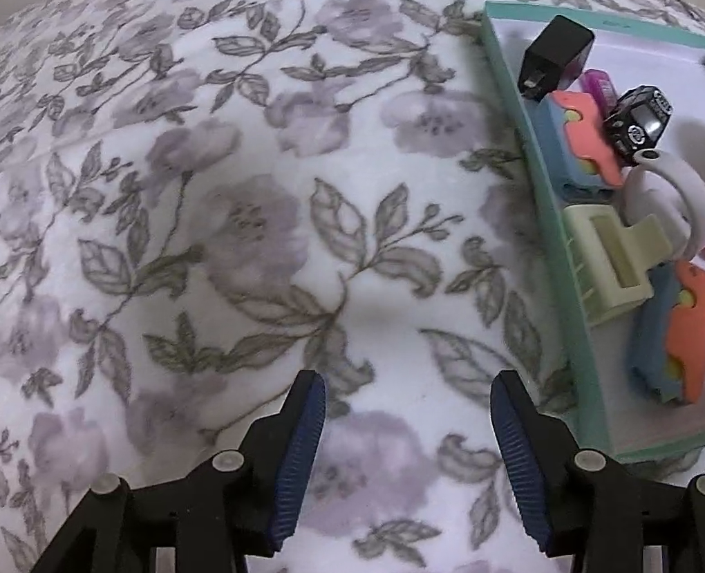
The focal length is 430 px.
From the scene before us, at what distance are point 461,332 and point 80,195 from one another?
258 mm

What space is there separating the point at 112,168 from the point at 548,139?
0.905 ft

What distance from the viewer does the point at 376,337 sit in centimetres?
19.1

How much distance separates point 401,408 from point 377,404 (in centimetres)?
1.1

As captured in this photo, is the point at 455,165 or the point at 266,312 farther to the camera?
the point at 455,165

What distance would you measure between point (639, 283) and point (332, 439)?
153 millimetres

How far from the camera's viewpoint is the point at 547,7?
0.234 metres

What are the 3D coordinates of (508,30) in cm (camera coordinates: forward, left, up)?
(25.3, -10.9, 18.8)

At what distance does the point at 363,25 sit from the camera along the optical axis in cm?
27.6

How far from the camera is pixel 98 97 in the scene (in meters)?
0.286

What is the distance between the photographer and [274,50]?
0.904 feet

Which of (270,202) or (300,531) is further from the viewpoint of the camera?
(270,202)

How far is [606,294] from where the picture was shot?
0.502 ft

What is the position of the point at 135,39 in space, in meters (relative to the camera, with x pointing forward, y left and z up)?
(0.314, 0.214, 0.227)

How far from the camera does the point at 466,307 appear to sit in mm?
191

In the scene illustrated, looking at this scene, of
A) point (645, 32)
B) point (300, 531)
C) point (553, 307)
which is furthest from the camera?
point (645, 32)

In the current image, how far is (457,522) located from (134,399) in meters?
0.163

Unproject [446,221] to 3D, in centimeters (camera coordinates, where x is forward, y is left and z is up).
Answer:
(20.9, -4.7, 3.3)

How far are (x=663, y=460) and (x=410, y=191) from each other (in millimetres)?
190

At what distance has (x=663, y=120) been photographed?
0.585 feet

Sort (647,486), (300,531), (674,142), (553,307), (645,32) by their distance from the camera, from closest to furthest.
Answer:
(647,486), (300,531), (553,307), (674,142), (645,32)

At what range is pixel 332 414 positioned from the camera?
0.591ft

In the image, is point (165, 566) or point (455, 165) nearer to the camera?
point (165, 566)
